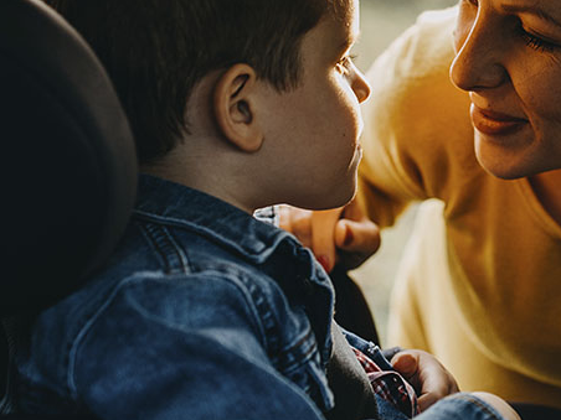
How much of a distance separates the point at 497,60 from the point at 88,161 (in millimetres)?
625

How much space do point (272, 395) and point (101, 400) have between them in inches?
4.5

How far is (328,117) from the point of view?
962 mm

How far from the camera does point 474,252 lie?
151 cm

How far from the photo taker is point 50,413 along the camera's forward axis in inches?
31.8

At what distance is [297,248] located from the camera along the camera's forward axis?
2.95 ft

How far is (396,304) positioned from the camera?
5.89 feet

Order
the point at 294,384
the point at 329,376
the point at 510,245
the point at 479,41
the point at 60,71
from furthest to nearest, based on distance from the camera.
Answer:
1. the point at 510,245
2. the point at 479,41
3. the point at 329,376
4. the point at 294,384
5. the point at 60,71

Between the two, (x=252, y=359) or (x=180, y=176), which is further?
(x=180, y=176)

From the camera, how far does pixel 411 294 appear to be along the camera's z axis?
5.75 ft

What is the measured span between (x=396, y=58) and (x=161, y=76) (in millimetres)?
714

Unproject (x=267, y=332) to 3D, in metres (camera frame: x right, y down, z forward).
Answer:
(-0.01, 0.09, 0.83)

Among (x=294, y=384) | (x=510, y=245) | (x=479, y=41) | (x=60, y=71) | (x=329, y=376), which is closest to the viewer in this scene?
(x=60, y=71)

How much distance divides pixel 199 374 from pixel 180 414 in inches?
1.1

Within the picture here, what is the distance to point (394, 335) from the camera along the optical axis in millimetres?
1778

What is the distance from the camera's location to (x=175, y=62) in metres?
0.88

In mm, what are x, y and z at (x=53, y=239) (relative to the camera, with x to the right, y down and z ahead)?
(-142, 18, 704)

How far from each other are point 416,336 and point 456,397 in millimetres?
923

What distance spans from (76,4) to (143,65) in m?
0.07

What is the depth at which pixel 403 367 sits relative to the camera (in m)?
1.20

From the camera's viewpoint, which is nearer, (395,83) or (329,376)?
(329,376)

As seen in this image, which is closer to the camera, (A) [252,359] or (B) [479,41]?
(A) [252,359]

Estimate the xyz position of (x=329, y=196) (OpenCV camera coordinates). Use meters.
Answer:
(0.05, -0.01, 1.00)
